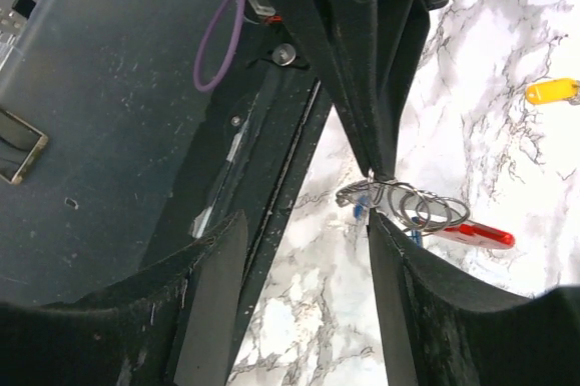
To swap the places of the yellow tag seen at x=564, y=88 and the red clip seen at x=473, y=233, which way in the image must the yellow tag seen at x=564, y=88 move, right or left?
A. left
B. right
A
Does the red clip fail to be nearer the lens than the yellow tag seen at x=564, y=88?
A. no
B. yes
A
With the photo rotated by one half turn, is the yellow tag seen at x=564, y=88 to the right or left of the red clip?
A. left
B. right
A
Suppose you tipped the photo onto its side so its top edge faced right. Which of the red clip or the yellow tag seen at x=564, y=88 would sit nearer the left edge?
A. the red clip
B. the yellow tag
A
